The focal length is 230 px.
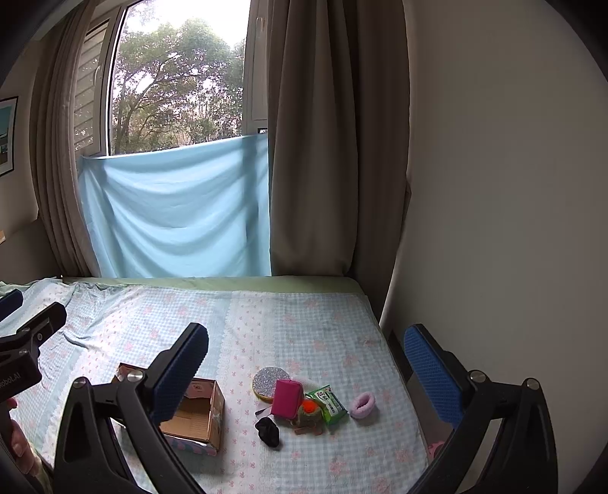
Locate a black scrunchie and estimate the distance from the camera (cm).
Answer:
(268, 431), 41.4 cm

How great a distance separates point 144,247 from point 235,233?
57.2 cm

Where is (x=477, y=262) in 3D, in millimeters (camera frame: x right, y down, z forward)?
(435, 10, 466)

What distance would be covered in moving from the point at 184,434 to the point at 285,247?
791 mm

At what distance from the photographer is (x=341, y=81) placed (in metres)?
0.651

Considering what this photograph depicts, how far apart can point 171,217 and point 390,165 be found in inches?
41.95

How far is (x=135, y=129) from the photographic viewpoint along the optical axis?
87.4cm

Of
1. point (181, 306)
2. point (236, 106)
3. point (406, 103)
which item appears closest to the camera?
point (406, 103)

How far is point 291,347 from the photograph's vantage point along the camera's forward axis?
681 millimetres

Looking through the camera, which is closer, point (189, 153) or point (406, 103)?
point (406, 103)

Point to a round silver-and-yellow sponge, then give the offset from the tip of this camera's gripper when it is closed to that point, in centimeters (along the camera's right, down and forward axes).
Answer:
[271,382], offset (-8.9, 29.2, 42.5)

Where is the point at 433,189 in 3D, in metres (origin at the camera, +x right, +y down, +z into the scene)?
(0.417, -0.224, 0.648)

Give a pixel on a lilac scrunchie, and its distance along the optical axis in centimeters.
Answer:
[363, 405], 47.2 centimeters

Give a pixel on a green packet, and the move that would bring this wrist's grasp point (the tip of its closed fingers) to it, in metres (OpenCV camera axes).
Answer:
(328, 405), offset (0.055, 0.305, 0.335)

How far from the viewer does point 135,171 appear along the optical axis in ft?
3.030

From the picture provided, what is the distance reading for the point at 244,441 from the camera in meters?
0.412

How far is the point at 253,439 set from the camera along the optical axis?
41.9 centimetres

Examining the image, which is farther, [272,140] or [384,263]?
[384,263]

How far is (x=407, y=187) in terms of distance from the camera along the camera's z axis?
0.810 m

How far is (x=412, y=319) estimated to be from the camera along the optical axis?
31.39 inches

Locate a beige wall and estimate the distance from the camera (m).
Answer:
(494,228), 0.403 m

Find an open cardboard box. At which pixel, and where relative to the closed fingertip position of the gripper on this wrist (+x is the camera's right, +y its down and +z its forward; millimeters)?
(196,412), offset (-280, 362, 329)

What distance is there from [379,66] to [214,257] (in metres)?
1.203
